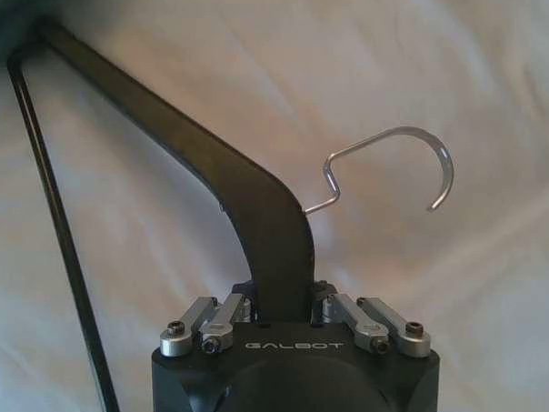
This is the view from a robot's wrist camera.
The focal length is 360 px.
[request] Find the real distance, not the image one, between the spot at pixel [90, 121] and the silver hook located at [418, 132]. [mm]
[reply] 234 mm
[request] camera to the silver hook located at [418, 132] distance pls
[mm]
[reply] 263 mm
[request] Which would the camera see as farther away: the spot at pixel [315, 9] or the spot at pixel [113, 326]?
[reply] the spot at pixel [315, 9]
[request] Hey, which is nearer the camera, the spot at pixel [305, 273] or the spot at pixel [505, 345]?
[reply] the spot at pixel [305, 273]
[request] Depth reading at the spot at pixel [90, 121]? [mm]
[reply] 242 mm
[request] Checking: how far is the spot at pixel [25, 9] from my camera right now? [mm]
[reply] 237 mm
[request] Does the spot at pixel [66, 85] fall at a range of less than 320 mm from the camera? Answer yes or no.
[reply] yes
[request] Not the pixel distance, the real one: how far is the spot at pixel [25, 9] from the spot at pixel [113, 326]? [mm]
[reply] 222 mm
